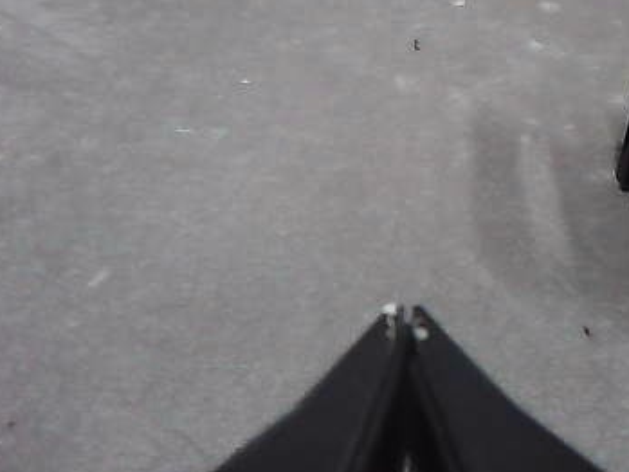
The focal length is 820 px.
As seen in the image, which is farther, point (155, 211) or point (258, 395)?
point (155, 211)

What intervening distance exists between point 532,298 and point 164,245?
14.7 centimetres

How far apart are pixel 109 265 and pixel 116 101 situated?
13.5 cm

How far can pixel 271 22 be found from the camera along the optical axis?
1.708 feet

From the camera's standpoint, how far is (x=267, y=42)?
19.58 inches

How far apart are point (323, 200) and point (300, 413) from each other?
0.268 m

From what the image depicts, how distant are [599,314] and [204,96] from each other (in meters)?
0.238

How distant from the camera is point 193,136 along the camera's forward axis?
40.7cm

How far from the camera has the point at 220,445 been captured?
261mm

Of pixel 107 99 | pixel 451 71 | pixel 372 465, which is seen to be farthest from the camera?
pixel 451 71

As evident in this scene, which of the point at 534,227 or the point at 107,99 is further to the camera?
the point at 107,99

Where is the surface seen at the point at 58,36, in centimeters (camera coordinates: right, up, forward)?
(-15.1, 11.9, 49.8)

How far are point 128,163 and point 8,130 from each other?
0.068 meters

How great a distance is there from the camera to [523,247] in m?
0.337

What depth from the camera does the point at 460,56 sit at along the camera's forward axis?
0.485 meters

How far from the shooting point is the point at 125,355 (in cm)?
29.1

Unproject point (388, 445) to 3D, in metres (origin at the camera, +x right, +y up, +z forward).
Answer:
(0.010, -0.027, 0.109)

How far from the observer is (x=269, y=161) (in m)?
0.389

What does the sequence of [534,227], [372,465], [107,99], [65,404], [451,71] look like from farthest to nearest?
[451,71]
[107,99]
[534,227]
[65,404]
[372,465]

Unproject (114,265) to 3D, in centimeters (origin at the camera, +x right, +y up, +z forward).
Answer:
(-7.6, -1.1, 32.8)

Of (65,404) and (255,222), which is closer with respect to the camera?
(65,404)

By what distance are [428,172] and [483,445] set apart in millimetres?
302

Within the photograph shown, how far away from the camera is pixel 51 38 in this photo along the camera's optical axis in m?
0.495
